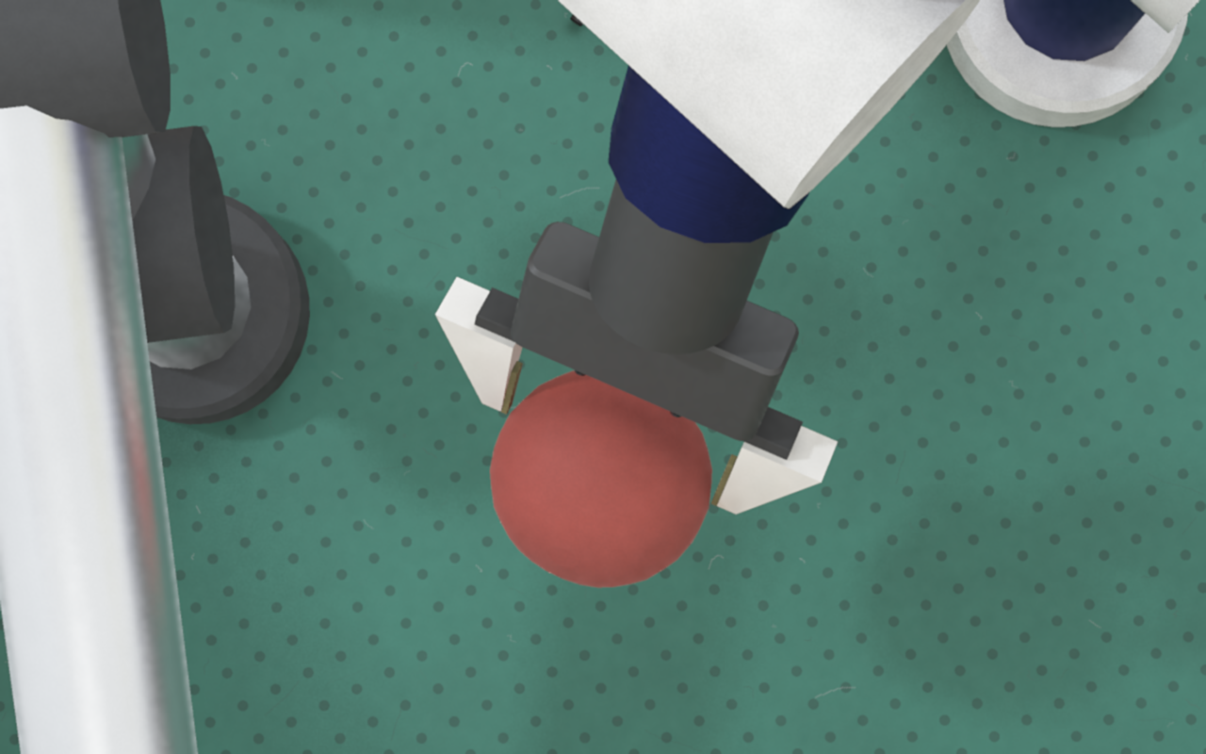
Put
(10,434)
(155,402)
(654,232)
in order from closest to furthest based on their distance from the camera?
(654,232) → (10,434) → (155,402)

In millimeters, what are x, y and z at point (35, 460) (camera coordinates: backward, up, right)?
(-691, -26, -180)

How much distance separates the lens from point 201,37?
97.3 centimetres

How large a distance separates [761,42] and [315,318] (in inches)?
17.97

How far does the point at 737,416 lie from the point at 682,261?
0.082 m

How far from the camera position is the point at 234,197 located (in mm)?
965

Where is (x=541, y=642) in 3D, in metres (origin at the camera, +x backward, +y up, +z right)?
(-0.942, -0.115, -0.027)

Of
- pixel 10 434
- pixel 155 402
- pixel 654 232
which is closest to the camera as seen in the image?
pixel 654 232

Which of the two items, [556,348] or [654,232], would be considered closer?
[654,232]

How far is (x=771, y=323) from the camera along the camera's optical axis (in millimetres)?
683

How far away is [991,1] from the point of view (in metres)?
0.935

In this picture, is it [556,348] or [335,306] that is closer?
[556,348]

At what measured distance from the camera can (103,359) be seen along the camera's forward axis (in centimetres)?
69.4

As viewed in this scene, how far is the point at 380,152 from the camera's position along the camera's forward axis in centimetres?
96.7

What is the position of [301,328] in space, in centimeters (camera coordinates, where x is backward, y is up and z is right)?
(-93.6, 2.1, -13.0)

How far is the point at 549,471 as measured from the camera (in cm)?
72.8

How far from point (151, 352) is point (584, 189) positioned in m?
0.210

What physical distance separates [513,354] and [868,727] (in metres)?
0.298

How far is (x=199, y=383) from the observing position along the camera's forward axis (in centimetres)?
92.1

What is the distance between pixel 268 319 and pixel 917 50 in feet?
1.468

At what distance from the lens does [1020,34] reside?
92.9cm

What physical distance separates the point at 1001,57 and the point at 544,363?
23.6 cm

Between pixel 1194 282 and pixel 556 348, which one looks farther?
pixel 1194 282
